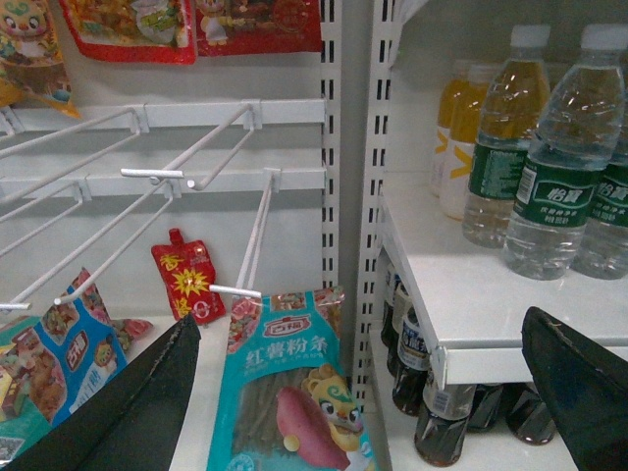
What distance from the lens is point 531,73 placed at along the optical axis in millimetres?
365

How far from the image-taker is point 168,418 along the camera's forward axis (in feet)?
0.270

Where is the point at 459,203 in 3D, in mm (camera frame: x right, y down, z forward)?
(167, -53, 490)

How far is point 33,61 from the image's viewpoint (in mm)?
455

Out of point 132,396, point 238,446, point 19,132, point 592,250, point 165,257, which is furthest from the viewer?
point 165,257

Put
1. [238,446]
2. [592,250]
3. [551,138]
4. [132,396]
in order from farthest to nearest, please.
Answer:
[238,446]
[592,250]
[551,138]
[132,396]

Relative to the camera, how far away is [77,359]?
41.2 centimetres

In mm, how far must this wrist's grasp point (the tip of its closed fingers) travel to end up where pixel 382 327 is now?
671

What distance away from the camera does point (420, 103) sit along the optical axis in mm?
552

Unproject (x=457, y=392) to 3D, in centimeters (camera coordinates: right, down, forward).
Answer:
(15.1, 16.8, 45.0)

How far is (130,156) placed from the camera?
1.831ft

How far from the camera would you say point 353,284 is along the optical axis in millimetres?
726

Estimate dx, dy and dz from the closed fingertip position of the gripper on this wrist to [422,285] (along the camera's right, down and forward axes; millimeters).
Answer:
(87, 16, 287)

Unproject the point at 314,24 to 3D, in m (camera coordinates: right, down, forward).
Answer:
(-0.012, -0.250, 0.441)

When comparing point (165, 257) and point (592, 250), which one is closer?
point (592, 250)

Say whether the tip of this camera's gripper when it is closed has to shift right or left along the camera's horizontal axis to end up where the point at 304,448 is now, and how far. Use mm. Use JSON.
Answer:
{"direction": "left", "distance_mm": 32}

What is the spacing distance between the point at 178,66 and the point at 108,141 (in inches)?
5.82

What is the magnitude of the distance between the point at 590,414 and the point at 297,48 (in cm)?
47.0

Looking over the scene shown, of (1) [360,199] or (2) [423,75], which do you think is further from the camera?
(1) [360,199]

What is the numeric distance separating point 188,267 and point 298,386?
27.8cm

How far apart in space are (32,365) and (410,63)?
1.795ft

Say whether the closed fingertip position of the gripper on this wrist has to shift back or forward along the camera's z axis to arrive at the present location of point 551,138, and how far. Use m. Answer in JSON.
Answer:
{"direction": "forward", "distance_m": 0.233}

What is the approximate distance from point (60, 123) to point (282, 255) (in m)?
0.364

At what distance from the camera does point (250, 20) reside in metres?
0.443

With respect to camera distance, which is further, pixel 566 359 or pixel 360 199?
pixel 360 199

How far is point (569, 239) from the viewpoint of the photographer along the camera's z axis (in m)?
0.366

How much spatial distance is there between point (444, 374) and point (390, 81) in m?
0.399
